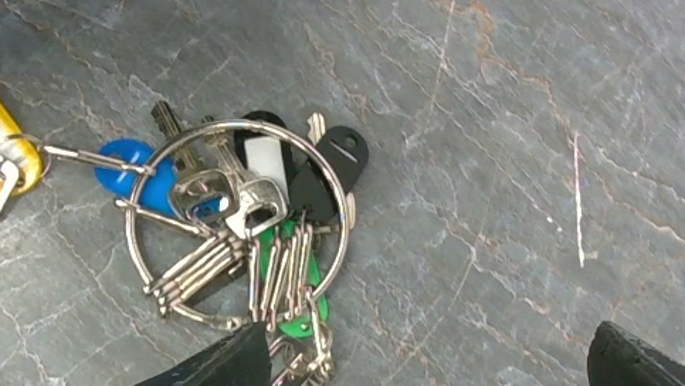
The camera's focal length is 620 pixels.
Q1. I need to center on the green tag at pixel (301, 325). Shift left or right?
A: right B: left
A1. B

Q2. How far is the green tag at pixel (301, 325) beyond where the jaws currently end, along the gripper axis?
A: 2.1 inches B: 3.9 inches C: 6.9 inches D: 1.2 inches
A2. A

